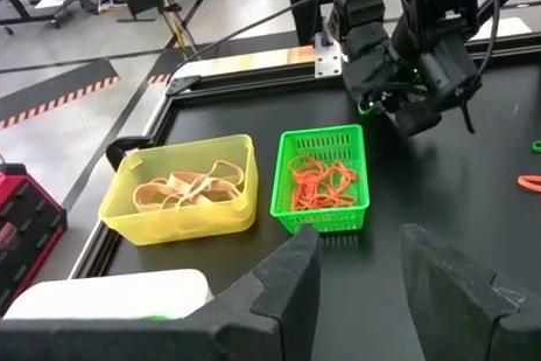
For the yellow basket located at (222, 217) to end up at the green basket located at (332, 143), does it shift right or left?
Answer:
Right.
vertically in the picture, does the green basket located at (332, 143) go down or up to reach the yellow basket located at (222, 217)?
Answer:
Down.
